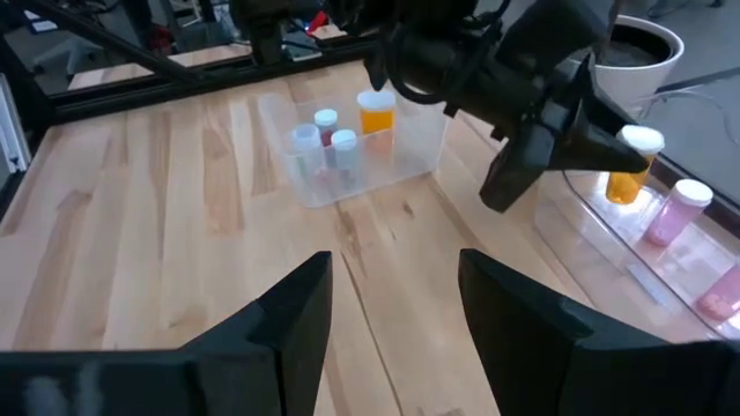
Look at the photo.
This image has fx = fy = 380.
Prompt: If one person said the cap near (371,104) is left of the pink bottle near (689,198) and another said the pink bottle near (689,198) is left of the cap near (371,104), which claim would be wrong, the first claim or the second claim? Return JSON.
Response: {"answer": "the second claim"}

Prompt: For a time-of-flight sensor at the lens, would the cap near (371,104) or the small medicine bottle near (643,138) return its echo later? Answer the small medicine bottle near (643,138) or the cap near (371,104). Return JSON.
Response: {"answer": "the cap"}

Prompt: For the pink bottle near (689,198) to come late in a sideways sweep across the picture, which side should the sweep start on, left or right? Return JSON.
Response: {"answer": "left"}

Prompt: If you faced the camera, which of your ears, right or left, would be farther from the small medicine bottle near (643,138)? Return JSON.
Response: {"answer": "right"}

